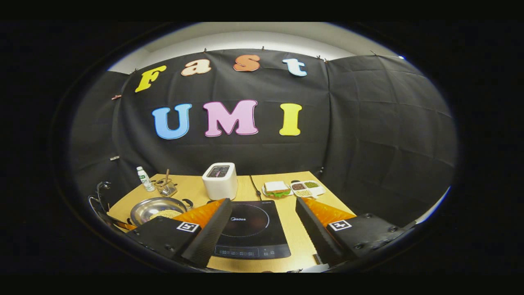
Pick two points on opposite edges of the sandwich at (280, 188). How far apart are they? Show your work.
Actual size ≈ 11.1 cm
Opposite edges: (265, 190), (290, 188)
Size in the image = √((290 − 265)² + (190 − 188)²) = 25 px
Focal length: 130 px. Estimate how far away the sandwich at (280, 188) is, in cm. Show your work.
Distance from the camera = focal length × actual size ÷ size in the image = 130 × 11.1 ÷ 25 = 57.7 cm
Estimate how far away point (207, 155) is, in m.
0.794
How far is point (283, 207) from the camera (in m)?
0.455
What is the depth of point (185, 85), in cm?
57.7
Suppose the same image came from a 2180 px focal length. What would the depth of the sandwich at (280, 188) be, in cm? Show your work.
Distance from the camera = focal length × actual size ÷ size in the image = 2180 × 11.1 ÷ 25 = 967.9 cm
